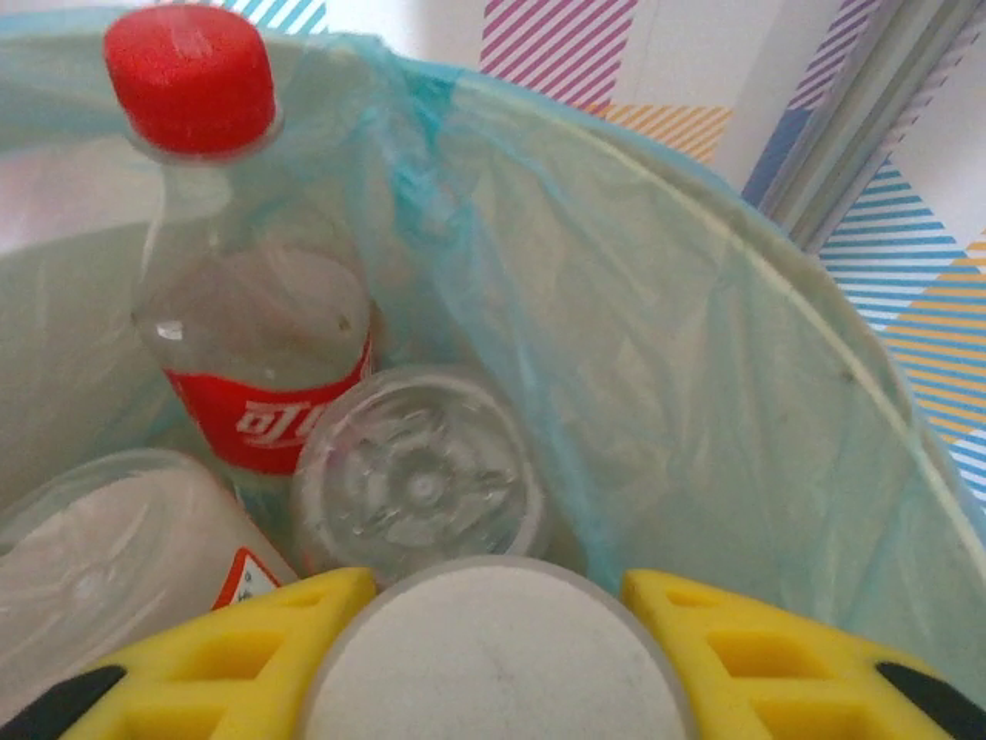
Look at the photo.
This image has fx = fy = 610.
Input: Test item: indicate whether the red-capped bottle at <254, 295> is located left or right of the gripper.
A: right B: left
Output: B
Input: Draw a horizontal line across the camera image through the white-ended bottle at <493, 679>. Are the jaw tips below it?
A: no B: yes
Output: A
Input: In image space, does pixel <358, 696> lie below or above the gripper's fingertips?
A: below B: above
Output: A
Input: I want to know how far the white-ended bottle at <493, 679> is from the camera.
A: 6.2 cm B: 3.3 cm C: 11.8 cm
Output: A
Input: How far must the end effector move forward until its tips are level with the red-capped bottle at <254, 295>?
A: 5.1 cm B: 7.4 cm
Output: B
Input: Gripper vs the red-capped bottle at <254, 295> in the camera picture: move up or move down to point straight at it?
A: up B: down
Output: A
